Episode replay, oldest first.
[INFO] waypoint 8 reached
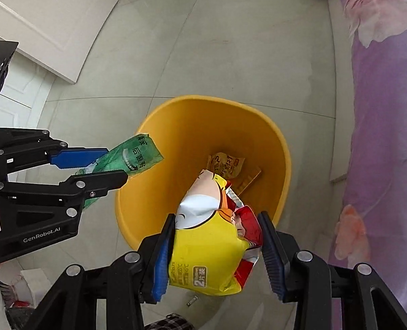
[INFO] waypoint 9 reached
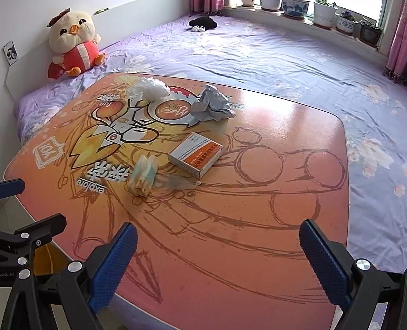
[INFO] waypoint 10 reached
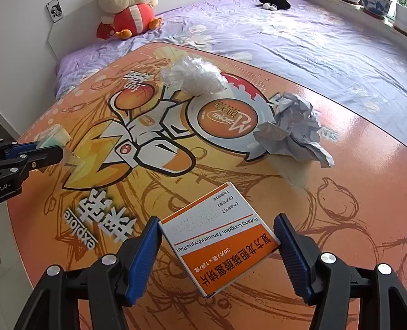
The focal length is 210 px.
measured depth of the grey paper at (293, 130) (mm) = 153
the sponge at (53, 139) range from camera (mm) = 167
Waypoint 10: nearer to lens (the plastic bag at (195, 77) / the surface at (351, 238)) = surface at (351, 238)
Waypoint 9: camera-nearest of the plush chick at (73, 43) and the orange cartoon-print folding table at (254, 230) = orange cartoon-print folding table
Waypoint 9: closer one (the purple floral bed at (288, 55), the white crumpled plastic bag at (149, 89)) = white crumpled plastic bag
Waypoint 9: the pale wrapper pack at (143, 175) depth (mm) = 226
